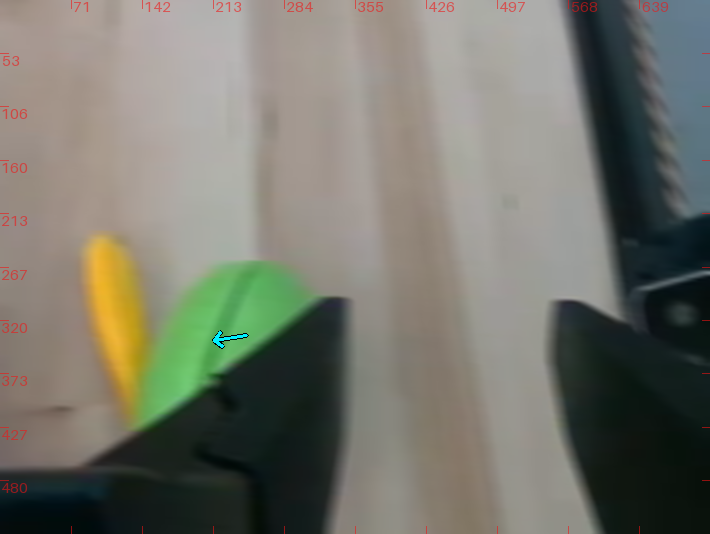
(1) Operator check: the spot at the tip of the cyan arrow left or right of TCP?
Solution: I'd say left.
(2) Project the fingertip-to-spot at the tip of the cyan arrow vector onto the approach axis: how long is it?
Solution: That'd be 2.3 inches.
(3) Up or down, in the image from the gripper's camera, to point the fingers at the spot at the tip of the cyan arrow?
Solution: Down.
